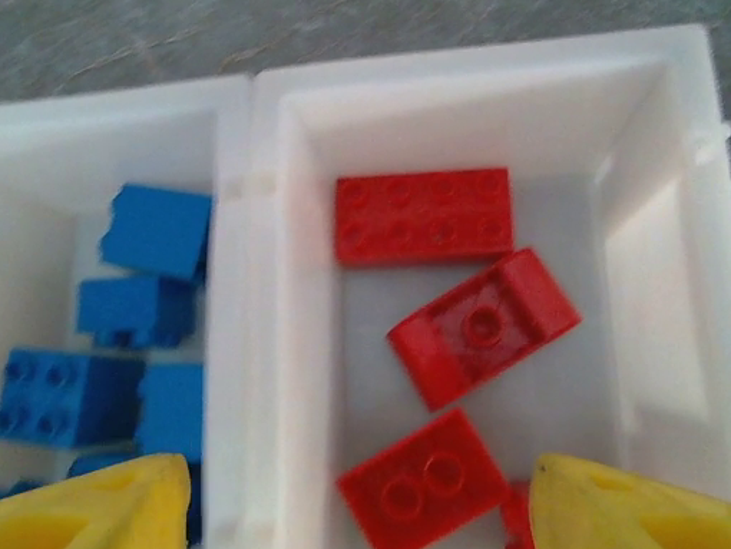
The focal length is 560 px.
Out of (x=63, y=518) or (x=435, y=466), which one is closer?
(x=63, y=518)

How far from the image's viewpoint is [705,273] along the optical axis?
132 millimetres

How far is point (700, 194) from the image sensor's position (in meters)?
0.135

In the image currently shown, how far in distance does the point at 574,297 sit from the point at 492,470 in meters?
0.071

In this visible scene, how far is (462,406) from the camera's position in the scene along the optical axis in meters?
0.205

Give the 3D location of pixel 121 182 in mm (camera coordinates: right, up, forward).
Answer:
(-92, 35, 209)

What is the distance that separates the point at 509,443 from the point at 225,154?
5.42 inches

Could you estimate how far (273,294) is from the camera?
14.4 centimetres

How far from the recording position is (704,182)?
135 millimetres

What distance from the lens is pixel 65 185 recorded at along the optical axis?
20.8 centimetres

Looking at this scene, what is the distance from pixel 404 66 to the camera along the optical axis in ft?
0.499

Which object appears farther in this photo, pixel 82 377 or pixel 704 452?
pixel 82 377

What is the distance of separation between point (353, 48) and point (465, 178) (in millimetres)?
90

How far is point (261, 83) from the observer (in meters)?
0.158

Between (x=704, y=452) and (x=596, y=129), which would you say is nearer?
(x=704, y=452)

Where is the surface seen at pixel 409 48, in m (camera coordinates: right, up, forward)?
(0.019, 0.098, 0.242)

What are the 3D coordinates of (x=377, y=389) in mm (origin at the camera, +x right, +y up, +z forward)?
(5, -43, 212)

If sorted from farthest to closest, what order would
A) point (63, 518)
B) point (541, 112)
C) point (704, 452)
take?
point (541, 112) > point (704, 452) > point (63, 518)

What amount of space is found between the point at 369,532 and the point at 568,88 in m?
0.144

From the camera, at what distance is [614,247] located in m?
0.199

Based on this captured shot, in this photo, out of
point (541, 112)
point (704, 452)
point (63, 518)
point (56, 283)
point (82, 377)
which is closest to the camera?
point (63, 518)

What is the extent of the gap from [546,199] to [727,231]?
0.288 ft

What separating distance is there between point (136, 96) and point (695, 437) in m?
0.177
